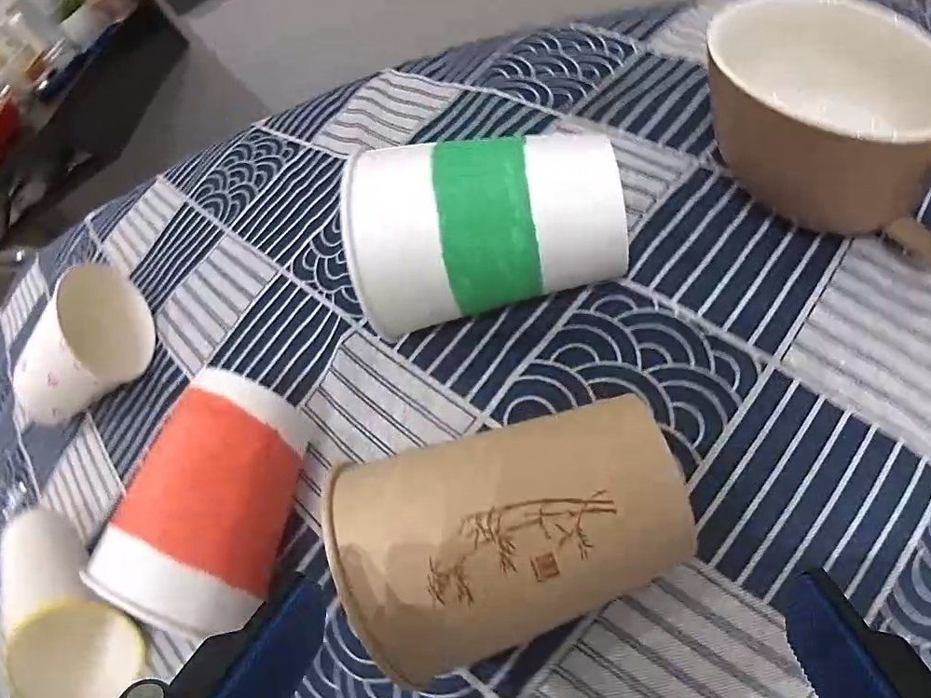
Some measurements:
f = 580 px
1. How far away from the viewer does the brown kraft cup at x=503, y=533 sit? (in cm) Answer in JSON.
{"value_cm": 13.3}
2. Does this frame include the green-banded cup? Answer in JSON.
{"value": true}
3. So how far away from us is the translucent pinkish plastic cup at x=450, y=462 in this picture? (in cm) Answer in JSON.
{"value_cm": null}
